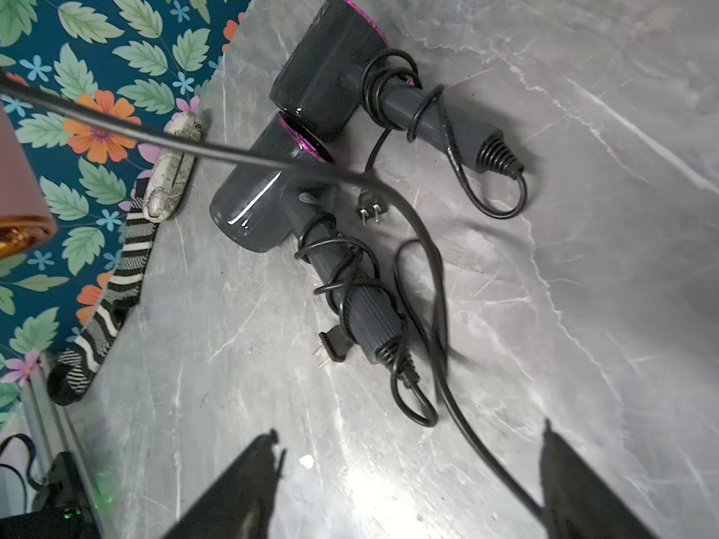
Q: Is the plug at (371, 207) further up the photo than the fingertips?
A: Yes.
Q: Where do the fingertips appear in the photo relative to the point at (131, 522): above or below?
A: In the photo, the fingertips are above the point at (131, 522).
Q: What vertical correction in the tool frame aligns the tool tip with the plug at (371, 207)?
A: You'd move 24 millimeters down.
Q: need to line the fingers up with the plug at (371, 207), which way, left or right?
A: Left for the plug at (371, 207).
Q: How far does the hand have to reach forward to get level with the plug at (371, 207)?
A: 243 millimeters ahead.
